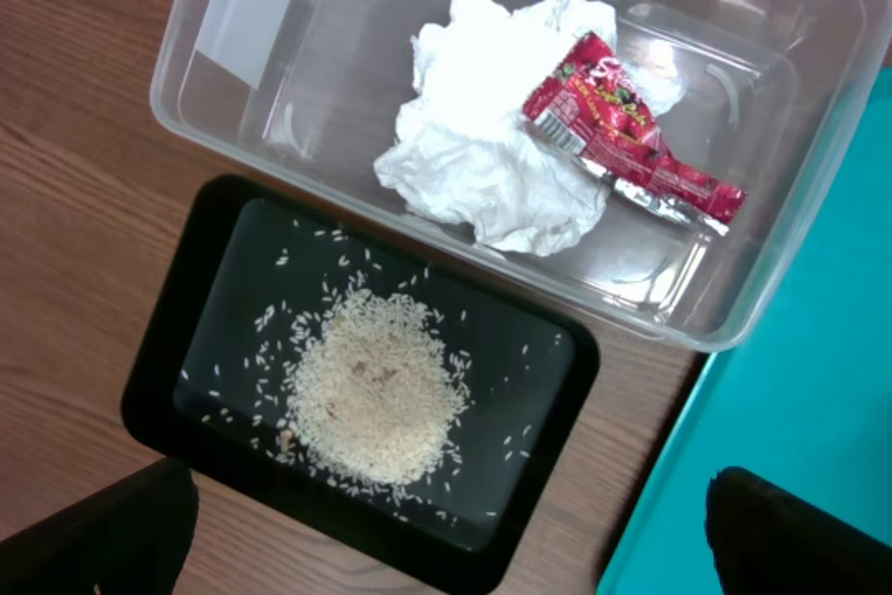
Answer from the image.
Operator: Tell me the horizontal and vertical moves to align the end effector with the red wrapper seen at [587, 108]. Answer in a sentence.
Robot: Slide 8 centimeters right and 4 centimeters up.
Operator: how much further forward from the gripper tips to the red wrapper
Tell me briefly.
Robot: 26 centimeters or so.
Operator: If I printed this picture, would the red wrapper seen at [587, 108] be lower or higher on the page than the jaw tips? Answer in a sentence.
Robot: The red wrapper seen at [587, 108] is higher in the picture.
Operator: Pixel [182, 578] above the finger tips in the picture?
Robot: No.
